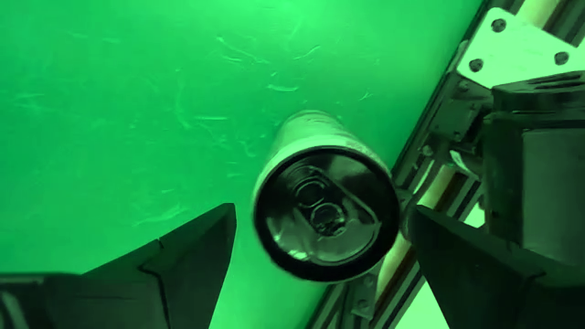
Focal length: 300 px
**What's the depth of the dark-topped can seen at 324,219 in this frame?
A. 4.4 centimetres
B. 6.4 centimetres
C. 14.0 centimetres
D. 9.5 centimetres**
D

